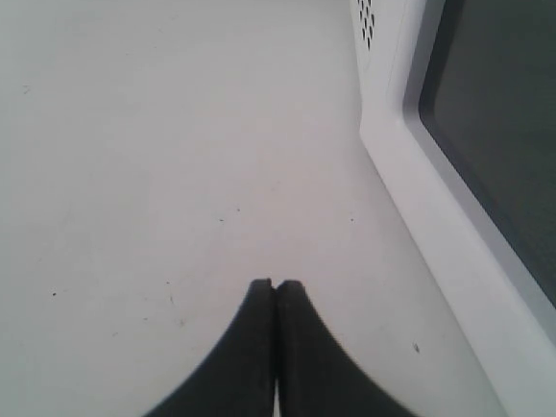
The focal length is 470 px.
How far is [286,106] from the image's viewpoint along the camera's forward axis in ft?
1.422

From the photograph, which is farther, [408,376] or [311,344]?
[408,376]

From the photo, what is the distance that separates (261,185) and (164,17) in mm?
330

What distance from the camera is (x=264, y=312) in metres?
0.098

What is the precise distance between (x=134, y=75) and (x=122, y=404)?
329 mm

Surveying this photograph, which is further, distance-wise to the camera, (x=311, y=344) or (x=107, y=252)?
(x=107, y=252)

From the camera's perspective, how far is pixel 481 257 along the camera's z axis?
230 mm

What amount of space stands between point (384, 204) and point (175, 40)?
12.64 inches

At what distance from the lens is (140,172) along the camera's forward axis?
1.159ft

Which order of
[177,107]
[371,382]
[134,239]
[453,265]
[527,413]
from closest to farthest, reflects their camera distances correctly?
1. [371,382]
2. [527,413]
3. [453,265]
4. [134,239]
5. [177,107]

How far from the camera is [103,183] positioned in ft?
1.121

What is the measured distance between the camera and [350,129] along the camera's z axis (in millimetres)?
411

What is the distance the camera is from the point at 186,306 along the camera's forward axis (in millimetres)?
268

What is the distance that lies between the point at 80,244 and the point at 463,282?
22.6 centimetres

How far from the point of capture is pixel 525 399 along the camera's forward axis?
21.4 cm

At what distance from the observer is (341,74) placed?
0.485 metres

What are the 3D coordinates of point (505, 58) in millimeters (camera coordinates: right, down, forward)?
(104, -69, 216)

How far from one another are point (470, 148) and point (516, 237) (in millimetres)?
54

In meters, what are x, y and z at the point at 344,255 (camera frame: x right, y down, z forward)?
(0.042, 0.030, 0.303)

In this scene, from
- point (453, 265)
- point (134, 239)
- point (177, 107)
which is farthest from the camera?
point (177, 107)

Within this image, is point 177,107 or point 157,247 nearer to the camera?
point 157,247

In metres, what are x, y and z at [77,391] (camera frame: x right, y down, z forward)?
(-0.096, 0.087, 0.230)

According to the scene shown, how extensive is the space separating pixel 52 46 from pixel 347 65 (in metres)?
0.312
